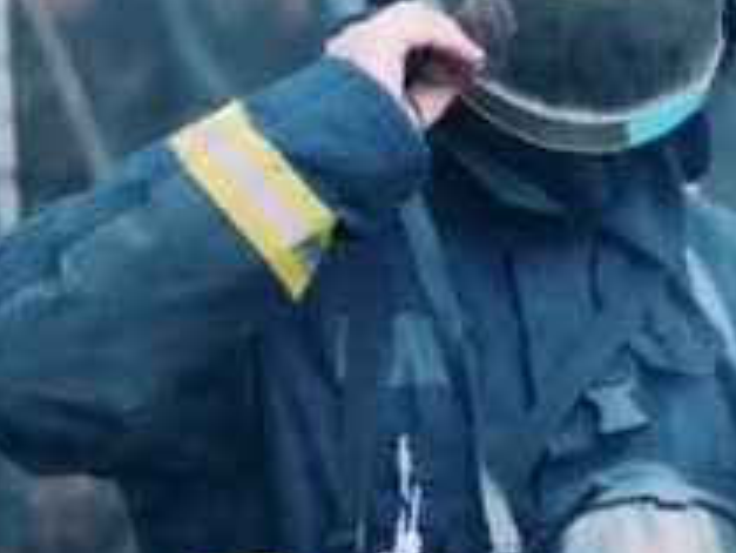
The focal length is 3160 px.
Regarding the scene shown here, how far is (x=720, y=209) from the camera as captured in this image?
3.45 m

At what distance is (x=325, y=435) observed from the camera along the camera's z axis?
3.17 meters

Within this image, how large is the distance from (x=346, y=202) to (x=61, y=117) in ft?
87.2

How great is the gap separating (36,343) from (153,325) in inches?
4.3

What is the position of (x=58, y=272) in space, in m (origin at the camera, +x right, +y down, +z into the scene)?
(-0.29, 0.00, 3.04)

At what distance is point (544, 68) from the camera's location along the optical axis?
326 centimetres

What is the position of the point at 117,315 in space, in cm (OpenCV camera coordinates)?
(-24, 4, 303)

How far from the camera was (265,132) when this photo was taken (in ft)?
10.0

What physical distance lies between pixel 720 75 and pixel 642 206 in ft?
0.81

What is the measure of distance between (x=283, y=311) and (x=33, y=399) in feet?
0.84

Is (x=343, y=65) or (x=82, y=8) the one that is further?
(x=82, y=8)

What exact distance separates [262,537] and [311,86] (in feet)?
1.56

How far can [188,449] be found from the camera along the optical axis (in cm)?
317

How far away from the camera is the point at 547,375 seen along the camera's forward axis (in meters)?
3.22

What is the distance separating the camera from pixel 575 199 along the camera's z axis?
10.8 feet

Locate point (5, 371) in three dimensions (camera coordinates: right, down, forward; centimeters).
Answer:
(-34, 9, 304)

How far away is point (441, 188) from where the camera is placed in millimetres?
3320

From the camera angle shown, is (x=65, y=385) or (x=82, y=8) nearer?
(x=65, y=385)

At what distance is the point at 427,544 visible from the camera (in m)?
3.19

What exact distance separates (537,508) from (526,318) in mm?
199
